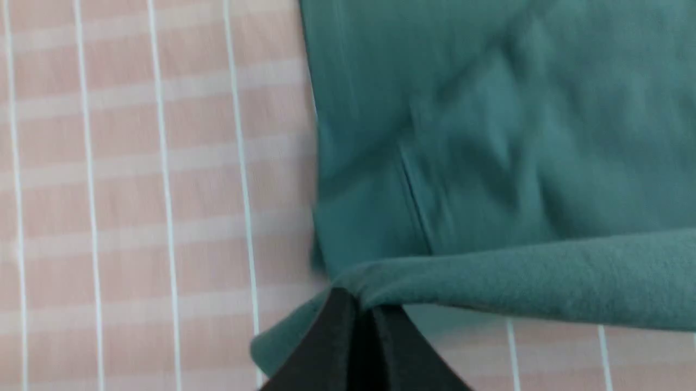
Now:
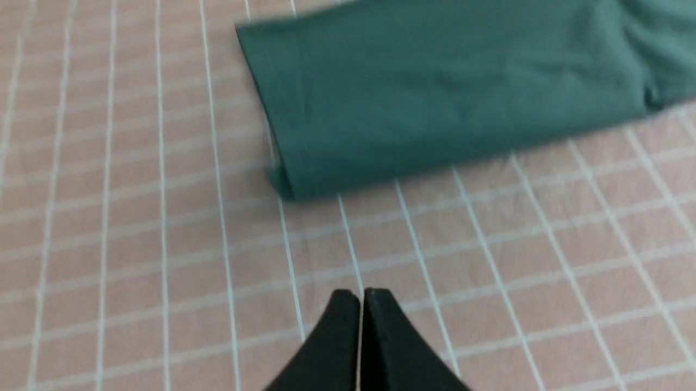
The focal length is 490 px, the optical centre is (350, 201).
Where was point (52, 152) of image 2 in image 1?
[38, 62]
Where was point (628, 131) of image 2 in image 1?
out of view
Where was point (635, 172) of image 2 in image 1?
out of view
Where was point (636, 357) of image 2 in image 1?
out of view
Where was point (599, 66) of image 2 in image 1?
out of view
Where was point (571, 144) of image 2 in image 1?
out of view
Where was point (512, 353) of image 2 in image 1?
out of view
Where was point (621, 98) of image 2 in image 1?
out of view
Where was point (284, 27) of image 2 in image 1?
out of view
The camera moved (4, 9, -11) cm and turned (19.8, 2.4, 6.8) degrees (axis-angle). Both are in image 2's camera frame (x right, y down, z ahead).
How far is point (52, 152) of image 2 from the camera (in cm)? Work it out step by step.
Same point in image 1: (38, 62)
Lens distortion: small
Corrected for the turn = (38, 62) rotated by (-19.8, -2.4, -6.8) degrees = (12, 272)
Shift in y = 272 - 152 = 120 px
Pixels from centre = 272 - 201 = 71 px
Depth = (focal length * move down - pixels from centre * move ahead) / shift = (490 * 9 - 71 * (-11)) / 120 = (4410 - (-781)) / 120 = 5191 / 120 = 43.3 cm
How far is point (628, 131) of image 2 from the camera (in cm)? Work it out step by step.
Same point in image 1: out of view, so can't triangulate
Estimated depth ≈ 39.2 cm
